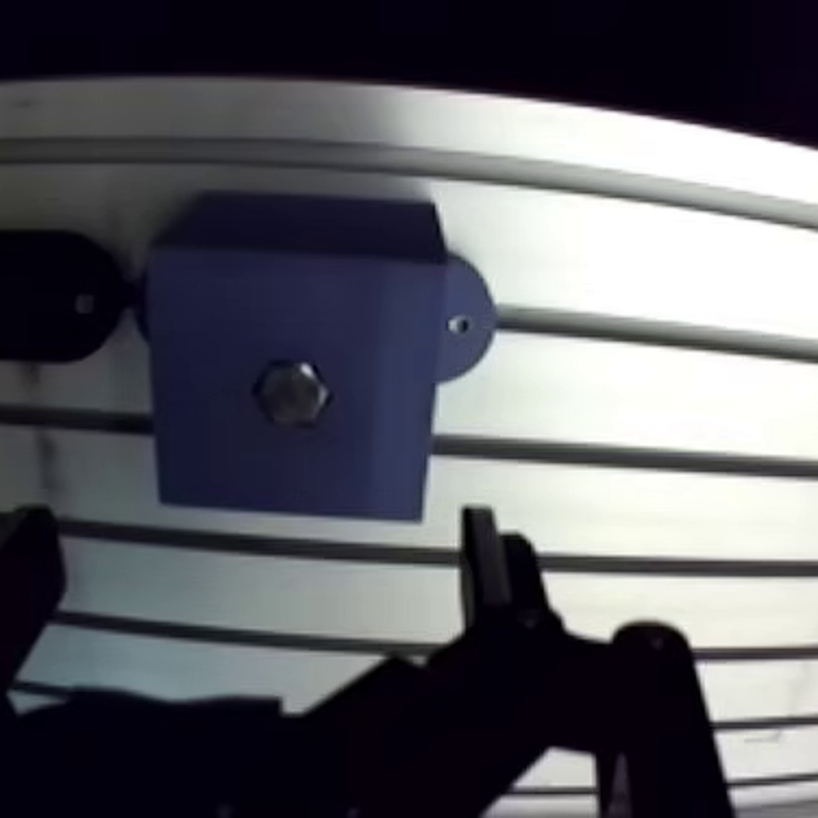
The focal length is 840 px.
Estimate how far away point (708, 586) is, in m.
0.33
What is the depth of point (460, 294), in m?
0.26
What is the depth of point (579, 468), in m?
0.30
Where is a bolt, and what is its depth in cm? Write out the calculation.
Pixel: (294, 397)
Edges: (255, 394), (329, 394)
Apparent size = 329 - 255 = 74 px
Real size ~ 1.9 cm
Depth = focal length * real size / apparent size = 840 * 1.9 / 74 = 21.6 cm
